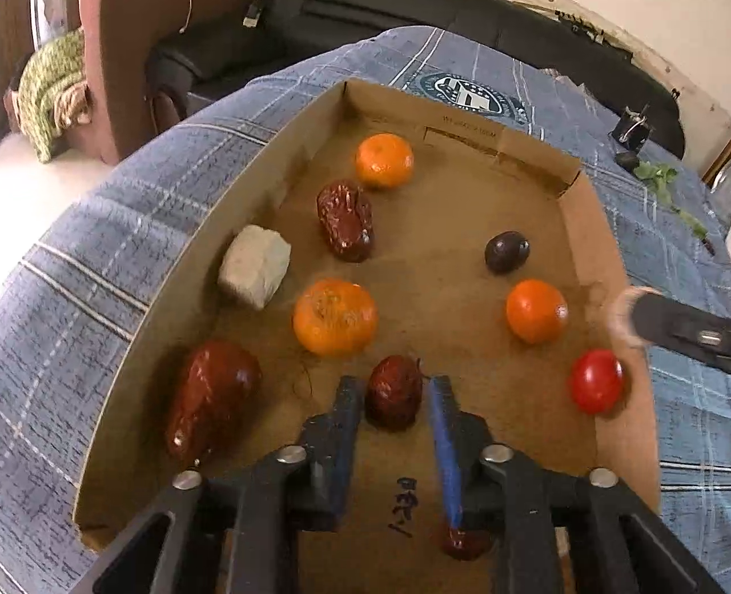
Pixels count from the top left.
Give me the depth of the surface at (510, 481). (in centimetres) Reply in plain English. From where the picture was taken, the surface at (510, 481) is about 6.0 centimetres away.
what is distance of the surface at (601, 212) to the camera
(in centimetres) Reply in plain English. Relative to the camera, the surface at (601, 212) sits at a depth of 20.0 centimetres.
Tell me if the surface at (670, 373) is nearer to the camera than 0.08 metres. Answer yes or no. no
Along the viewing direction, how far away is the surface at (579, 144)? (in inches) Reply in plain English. Relative to the camera, the surface at (579, 144) sits at a depth of 13.7 inches.
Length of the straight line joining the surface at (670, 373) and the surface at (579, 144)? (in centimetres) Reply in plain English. The segment joining the surface at (670, 373) and the surface at (579, 144) has a length of 30.3 centimetres.
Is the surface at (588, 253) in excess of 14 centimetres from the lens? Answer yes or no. yes
